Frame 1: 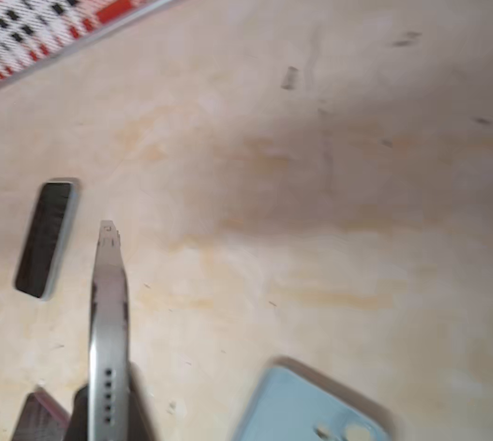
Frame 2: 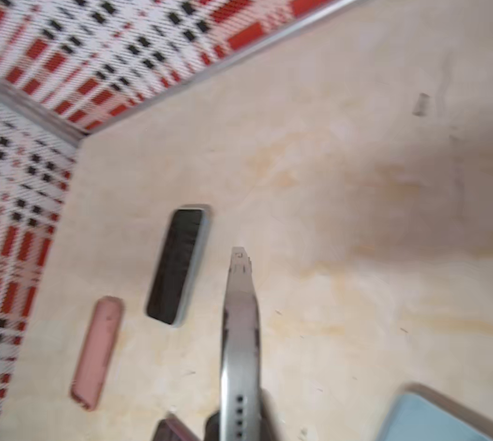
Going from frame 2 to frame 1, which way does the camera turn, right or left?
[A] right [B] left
A
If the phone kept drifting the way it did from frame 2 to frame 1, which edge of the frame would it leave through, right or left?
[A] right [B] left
B
